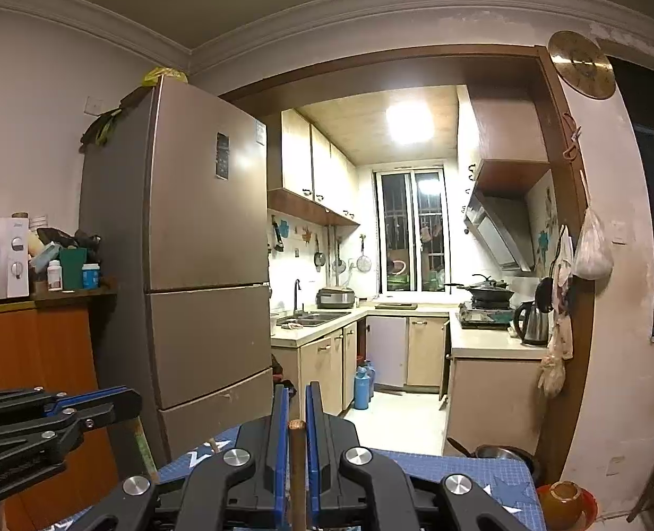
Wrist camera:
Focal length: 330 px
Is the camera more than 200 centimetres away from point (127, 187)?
no
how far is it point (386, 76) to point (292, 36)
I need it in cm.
about 54.0 centimetres
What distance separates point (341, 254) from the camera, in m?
about 3.522 metres
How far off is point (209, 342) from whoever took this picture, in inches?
about 38.4 inches
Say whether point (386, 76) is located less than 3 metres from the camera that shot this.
yes
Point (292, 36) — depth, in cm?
about 140.9 centimetres
